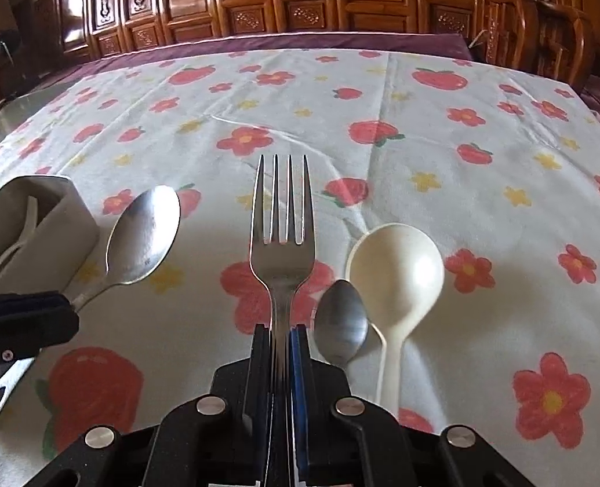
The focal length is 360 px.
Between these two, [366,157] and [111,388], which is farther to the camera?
[366,157]

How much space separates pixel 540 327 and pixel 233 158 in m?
0.283

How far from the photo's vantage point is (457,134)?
12.67 inches

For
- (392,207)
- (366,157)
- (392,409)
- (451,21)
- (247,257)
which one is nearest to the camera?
(392,409)

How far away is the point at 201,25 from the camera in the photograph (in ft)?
3.770

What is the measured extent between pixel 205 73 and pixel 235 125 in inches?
8.72

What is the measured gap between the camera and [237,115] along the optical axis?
38.4 centimetres

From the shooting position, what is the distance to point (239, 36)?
112.1 cm

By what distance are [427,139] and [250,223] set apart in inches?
7.51

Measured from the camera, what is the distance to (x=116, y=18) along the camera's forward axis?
119.9cm

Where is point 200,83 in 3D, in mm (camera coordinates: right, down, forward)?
(-146, -240, 481)

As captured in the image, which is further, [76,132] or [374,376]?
[76,132]

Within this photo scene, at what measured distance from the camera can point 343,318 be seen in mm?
186

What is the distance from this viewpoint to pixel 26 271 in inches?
7.51

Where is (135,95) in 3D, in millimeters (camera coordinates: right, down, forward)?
(-260, -239, 494)

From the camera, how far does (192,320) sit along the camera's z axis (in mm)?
205

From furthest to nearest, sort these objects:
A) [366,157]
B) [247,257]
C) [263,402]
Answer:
[366,157]
[247,257]
[263,402]

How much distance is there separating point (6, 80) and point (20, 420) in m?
1.942

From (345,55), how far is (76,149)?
42.4 cm

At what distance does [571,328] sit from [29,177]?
444mm

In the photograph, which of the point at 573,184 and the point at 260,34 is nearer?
the point at 573,184

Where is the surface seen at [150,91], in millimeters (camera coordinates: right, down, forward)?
(-233, -242, 493)

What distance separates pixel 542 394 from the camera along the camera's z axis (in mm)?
149
